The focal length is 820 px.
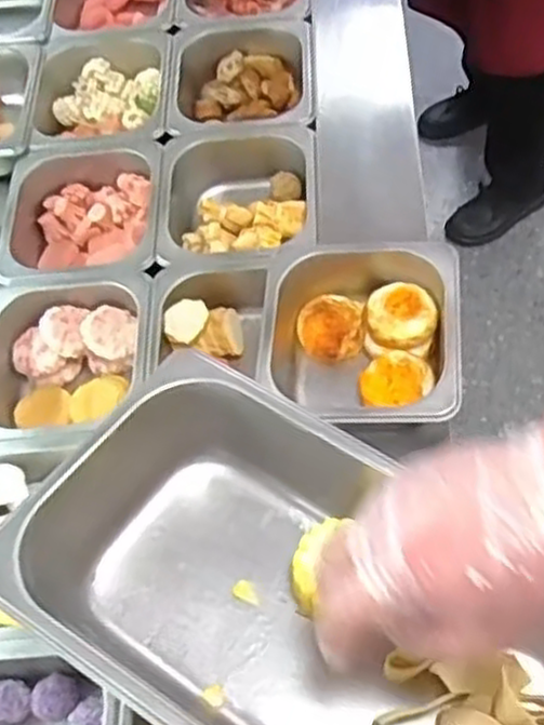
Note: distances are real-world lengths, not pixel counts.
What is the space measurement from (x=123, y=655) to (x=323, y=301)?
39.1cm

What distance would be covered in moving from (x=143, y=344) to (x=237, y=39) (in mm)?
441

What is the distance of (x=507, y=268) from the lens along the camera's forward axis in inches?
67.42

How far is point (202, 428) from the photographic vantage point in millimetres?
503

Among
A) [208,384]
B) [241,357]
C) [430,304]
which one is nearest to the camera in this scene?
[208,384]

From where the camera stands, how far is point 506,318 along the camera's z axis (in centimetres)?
165.0

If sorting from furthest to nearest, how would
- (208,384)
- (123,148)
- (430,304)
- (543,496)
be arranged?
1. (123,148)
2. (430,304)
3. (208,384)
4. (543,496)

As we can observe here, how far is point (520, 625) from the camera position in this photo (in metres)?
0.315

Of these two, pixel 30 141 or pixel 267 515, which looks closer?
pixel 267 515

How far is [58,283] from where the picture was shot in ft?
2.807

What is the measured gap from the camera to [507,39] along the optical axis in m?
1.489

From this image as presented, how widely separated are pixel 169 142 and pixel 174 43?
0.500 feet

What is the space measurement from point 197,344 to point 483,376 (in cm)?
93.5

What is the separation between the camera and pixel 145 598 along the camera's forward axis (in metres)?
0.478

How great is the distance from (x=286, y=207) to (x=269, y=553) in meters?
0.458

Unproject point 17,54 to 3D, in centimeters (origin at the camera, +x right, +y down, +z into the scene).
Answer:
(-30.7, -37.8, 107.7)

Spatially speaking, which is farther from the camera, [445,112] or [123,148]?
[445,112]

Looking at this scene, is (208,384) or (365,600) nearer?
(365,600)

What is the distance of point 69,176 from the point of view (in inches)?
38.61

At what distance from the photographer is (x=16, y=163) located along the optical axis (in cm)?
96.5

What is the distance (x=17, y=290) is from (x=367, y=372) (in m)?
0.379

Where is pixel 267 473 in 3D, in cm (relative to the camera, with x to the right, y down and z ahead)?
(-0.2, 6.9, 50.6)

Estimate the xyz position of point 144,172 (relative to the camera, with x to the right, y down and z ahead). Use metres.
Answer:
(-0.139, -0.211, 0.953)
